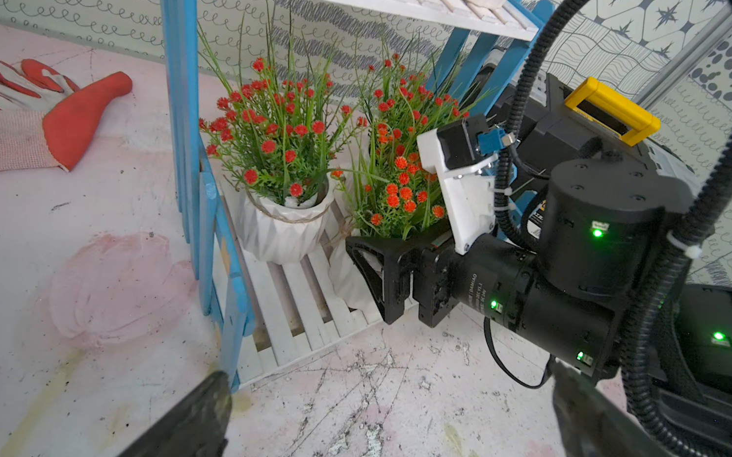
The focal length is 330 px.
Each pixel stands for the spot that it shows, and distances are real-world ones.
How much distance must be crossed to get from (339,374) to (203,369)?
12.0 centimetres

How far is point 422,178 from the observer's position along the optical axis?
0.283 meters

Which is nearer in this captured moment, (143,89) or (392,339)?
(392,339)

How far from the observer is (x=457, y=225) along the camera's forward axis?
0.764ft

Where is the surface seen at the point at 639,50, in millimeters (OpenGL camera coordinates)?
(560, 341, -606)

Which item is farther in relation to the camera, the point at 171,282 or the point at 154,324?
the point at 171,282

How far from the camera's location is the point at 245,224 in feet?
1.086

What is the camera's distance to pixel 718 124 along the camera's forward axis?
1.885 ft

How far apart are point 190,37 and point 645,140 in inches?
25.72

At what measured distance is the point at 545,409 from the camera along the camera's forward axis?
0.387 m

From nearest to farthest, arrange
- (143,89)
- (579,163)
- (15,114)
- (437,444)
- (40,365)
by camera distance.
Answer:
(579,163) → (40,365) → (437,444) → (15,114) → (143,89)

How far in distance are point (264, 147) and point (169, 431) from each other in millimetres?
185

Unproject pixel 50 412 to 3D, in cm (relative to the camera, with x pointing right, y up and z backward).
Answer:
(-22.4, -12.2, -26.6)

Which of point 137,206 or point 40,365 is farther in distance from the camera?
point 137,206

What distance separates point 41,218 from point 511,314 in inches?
16.50

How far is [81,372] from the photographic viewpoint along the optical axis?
0.282 metres

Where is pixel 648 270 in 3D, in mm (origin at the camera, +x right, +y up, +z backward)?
(134, -19, -146)

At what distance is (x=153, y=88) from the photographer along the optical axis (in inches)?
18.37

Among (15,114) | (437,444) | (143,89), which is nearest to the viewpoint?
(437,444)

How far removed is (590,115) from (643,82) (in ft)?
0.975

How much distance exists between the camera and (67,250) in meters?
0.325

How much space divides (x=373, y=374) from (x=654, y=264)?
10.72 inches

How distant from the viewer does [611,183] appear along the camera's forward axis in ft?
0.496
